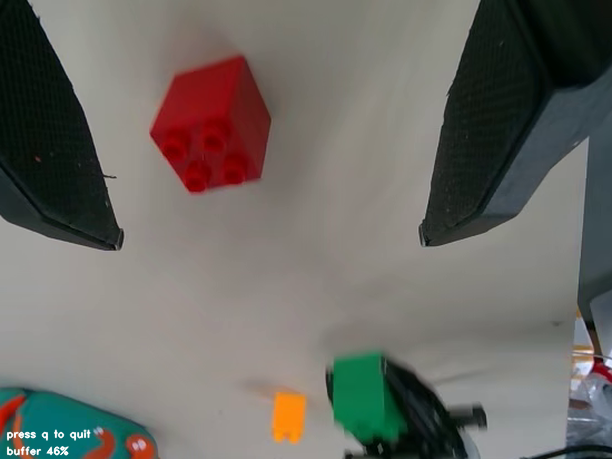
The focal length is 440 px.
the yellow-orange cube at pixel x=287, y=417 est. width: 3 cm
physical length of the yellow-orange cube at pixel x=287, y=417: 5 cm
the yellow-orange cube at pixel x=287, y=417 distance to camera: 44 cm
